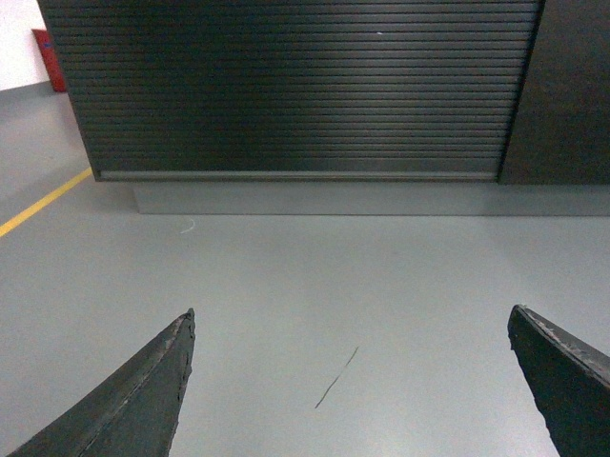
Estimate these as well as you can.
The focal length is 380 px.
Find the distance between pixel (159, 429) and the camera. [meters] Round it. 0.08 meters.
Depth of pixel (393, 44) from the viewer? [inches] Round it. 40 inches.
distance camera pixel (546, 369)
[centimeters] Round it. 8 centimeters.
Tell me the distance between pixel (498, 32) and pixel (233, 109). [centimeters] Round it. 75 centimeters.
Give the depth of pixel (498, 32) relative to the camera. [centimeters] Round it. 100 centimeters.
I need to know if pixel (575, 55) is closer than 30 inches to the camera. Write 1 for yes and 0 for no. 0
